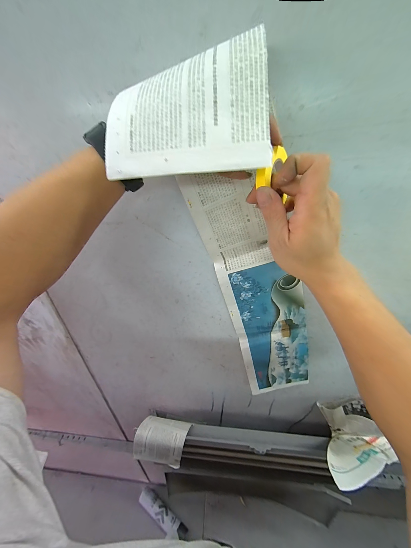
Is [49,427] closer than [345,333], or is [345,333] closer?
[345,333]

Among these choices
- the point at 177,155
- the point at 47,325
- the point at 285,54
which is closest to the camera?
the point at 177,155

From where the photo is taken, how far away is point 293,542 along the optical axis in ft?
2.961

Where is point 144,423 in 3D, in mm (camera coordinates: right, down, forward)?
(-172, 419, 536)

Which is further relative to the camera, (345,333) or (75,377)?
(75,377)

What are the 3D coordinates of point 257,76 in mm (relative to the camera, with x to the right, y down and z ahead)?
(42, -161, 155)

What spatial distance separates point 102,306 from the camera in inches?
16.00

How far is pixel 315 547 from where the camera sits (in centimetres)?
85.6

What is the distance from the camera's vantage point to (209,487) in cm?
77.3

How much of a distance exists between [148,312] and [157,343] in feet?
0.322

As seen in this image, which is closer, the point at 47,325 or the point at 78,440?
the point at 47,325

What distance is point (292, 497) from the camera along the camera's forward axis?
70.9 centimetres

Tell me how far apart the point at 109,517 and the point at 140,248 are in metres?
1.404

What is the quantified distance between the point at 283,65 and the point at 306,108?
0.160ft

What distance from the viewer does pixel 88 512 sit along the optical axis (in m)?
0.954

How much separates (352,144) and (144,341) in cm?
50.1

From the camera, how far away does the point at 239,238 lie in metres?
0.297

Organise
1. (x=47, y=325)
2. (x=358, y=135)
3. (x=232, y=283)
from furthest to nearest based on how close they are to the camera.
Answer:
(x=47, y=325)
(x=232, y=283)
(x=358, y=135)

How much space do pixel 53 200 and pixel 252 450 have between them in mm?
664

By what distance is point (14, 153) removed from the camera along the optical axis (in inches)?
10.88

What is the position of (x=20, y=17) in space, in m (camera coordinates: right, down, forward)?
(-0.199, -0.276, 0.206)

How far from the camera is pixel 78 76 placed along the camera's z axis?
0.226 m

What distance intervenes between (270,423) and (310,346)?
36.4 cm
